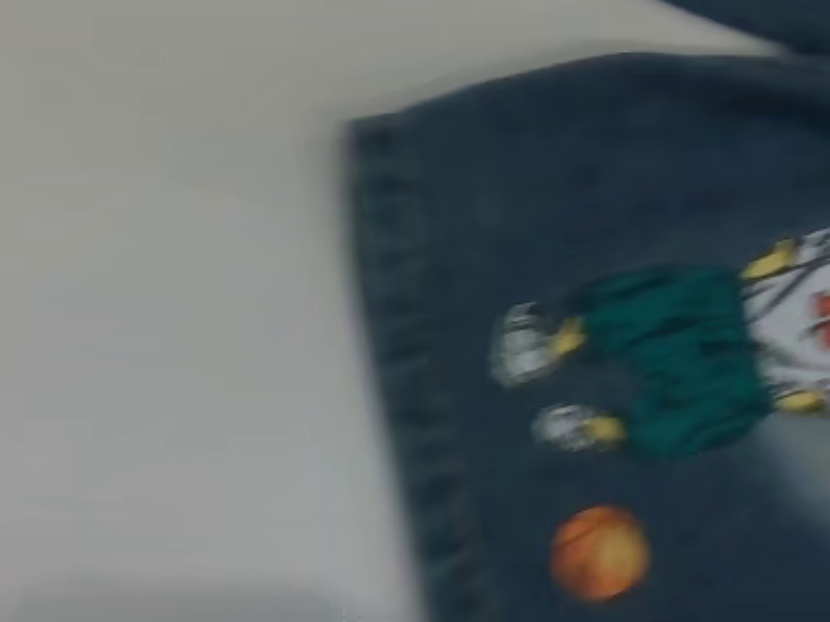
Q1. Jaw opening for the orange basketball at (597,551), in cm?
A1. ~2.8 cm

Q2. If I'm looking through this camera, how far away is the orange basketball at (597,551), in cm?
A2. ~36.6 cm

